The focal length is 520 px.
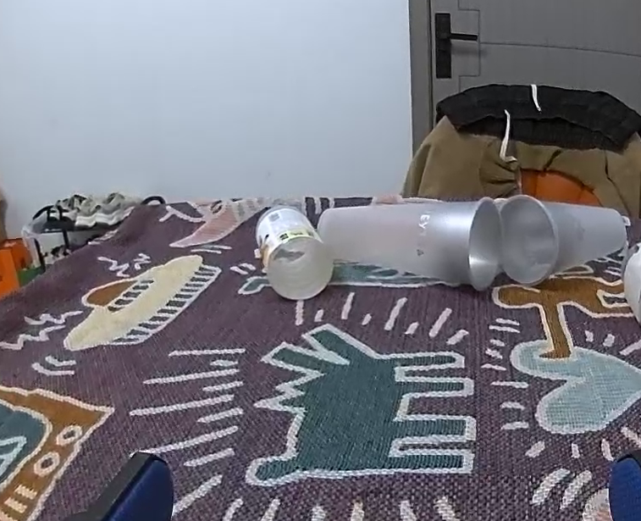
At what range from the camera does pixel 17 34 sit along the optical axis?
6.579ft

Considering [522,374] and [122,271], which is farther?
[122,271]

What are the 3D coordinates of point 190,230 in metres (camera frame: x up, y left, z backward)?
(0.043, 0.177, -0.693)

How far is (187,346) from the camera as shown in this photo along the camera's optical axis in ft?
1.387

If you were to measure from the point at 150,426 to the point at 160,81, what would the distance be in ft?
6.266

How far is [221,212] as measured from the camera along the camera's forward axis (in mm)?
696

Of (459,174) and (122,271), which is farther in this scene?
(459,174)

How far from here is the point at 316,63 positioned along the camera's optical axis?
1.806m

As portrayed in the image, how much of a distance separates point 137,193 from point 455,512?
2.155 meters

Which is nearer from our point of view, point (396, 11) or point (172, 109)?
point (396, 11)

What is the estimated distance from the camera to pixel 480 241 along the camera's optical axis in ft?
1.487

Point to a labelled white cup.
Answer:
(291, 252)

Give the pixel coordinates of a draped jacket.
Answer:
[539,144]

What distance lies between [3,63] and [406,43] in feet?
6.210

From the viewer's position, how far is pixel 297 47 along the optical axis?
1.798 meters

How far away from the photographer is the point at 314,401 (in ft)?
1.108

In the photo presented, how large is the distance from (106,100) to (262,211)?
1720 millimetres

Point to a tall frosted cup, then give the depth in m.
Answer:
(412, 243), 0.479 m

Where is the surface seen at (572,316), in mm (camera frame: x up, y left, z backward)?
(-46, -214, -405)

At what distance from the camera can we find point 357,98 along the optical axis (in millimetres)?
1820
